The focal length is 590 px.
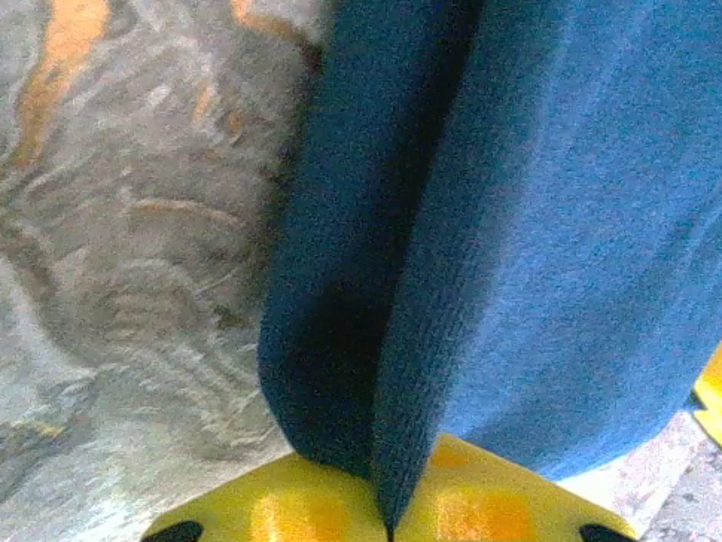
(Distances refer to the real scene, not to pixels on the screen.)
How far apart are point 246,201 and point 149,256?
0.012m

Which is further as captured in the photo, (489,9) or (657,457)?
(657,457)

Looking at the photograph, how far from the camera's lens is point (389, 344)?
0.071 m

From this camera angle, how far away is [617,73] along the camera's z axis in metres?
0.089

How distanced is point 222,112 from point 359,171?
1.7 centimetres

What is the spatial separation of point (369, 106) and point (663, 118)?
0.066 meters

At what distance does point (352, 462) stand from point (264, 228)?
35 millimetres

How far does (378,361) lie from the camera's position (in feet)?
0.258

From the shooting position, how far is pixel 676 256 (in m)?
0.131

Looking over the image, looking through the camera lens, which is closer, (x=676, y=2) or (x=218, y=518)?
(x=218, y=518)

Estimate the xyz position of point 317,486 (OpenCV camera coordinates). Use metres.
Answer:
(-0.005, 0.026, 0.073)

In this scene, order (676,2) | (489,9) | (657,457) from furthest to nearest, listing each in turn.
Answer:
(657,457), (676,2), (489,9)

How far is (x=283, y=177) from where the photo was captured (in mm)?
69

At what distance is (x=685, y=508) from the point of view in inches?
27.35

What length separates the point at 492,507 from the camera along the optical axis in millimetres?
71

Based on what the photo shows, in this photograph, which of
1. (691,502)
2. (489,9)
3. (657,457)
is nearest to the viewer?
(489,9)

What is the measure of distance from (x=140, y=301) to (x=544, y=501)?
5.1 cm

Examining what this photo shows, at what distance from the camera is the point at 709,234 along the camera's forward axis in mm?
143

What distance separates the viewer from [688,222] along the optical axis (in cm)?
12.7

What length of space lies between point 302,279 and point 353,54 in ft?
0.087

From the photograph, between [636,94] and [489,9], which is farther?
[636,94]

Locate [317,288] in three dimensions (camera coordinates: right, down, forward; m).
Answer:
(-0.005, 0.002, 0.072)

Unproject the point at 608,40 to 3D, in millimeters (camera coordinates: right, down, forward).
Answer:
(35, -33, 80)
